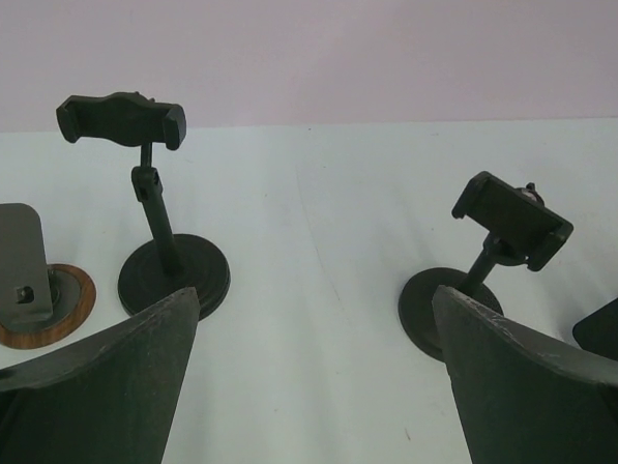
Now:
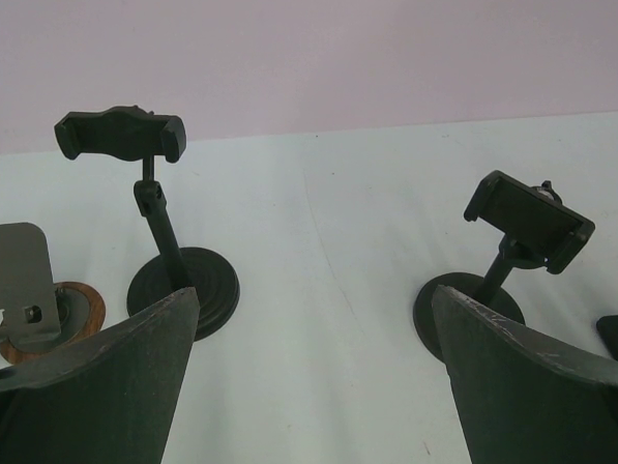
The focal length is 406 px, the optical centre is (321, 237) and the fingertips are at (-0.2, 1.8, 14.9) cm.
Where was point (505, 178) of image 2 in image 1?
[493, 179]
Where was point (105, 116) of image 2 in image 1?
[106, 101]
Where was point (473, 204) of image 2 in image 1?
[461, 202]
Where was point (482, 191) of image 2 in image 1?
[471, 190]
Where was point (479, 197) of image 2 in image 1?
[467, 196]
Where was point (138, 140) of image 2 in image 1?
[139, 126]
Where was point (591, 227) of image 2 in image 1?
[570, 228]
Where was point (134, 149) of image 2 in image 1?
[134, 135]
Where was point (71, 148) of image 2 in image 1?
[72, 132]
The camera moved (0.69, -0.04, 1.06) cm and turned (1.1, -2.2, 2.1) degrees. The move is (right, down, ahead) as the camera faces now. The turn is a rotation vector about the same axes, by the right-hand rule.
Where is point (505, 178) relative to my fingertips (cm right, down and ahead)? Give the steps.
In image 1: (493, 179)
Lens distortion: small
Corrected for the turn = (493, 179) rotated by (-1.1, 2.2, -2.1) degrees = (509, 179)
Disparity in x = 509 − 505 = 4 px, too small to triangulate
Depth by eye ≈ 27.3 cm
Right of the camera = (x − centre x) × depth ÷ focal length = (505 − 321) × 27.3 ÷ 406 = 12.4 cm
Down from the camera = (y − centre y) × depth ÷ focal length = (178 − 237) × 27.3 ÷ 406 = -4.0 cm
From the fingertips = (right, down, depth) − fingertips = (12.4, -4.0, 27.3) − (-0.2, 1.8, 14.9) = (12.6, -5.8, 12.4) cm
Between the fingers? no
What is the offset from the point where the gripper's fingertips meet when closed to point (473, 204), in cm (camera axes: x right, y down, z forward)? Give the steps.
In image 1: (461, 202)
Lens distortion: small
Corrected for the turn = (461, 202) rotated by (-1.1, 2.2, -2.1) degrees = (477, 204)
Disparity in x = 477 − 473 = 4 px, too small to triangulate
Depth by eye ≈ 28.3 cm
Right of the camera = (x − centre x) × depth ÷ focal length = (473 − 321) × 28.3 ÷ 406 = 10.6 cm
Down from the camera = (y − centre y) × depth ÷ focal length = (204 − 237) × 28.3 ÷ 406 = -2.3 cm
From the fingertips = (right, down, depth) − fingertips = (10.6, -2.3, 28.3) − (-0.2, 1.8, 14.9) = (10.8, -4.1, 13.4) cm
Between the fingers? no
